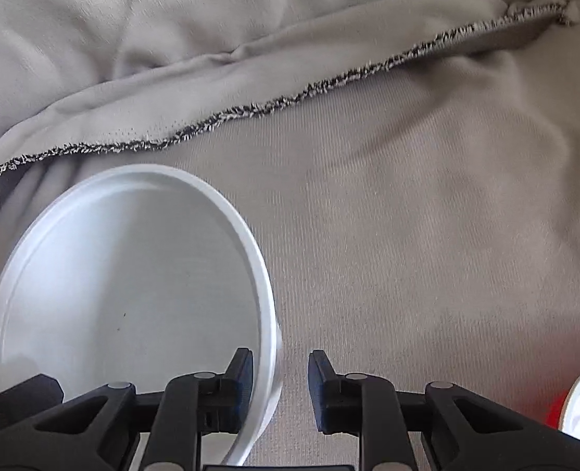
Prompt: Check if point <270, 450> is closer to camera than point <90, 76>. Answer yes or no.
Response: Yes.

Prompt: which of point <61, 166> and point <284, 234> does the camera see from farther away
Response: Point <61, 166>.

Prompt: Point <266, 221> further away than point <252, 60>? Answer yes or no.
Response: No.

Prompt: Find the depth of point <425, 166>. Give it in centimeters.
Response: 22 cm.

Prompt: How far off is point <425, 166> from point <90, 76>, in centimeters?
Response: 30 cm.

